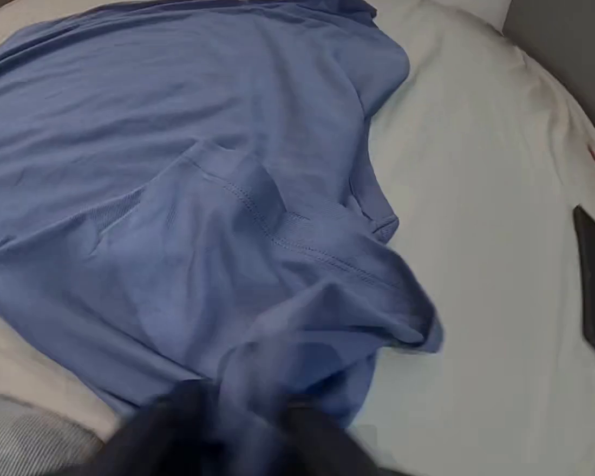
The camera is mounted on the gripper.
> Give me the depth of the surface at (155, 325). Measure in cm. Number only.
11.2
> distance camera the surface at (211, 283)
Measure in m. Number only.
0.126
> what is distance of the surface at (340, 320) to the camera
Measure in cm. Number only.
13.3
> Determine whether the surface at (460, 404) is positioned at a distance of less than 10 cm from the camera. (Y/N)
N.
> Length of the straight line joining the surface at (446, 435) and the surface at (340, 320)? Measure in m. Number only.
0.086
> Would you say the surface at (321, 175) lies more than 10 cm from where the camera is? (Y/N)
Y.
